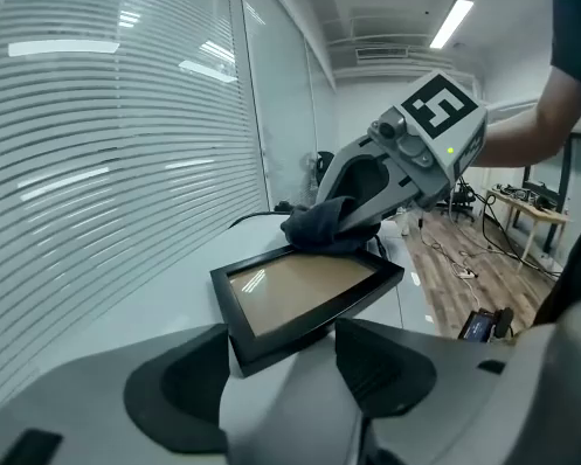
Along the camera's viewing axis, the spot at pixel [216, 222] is 546 mm out.
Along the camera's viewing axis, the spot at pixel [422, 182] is 143 mm out.
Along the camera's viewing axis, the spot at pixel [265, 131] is 787 mm out.
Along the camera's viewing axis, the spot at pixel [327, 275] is 137 mm out.
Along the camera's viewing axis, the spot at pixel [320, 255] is 200 mm out.
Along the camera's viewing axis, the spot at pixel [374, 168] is 180 mm out.
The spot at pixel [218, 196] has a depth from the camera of 544 mm.
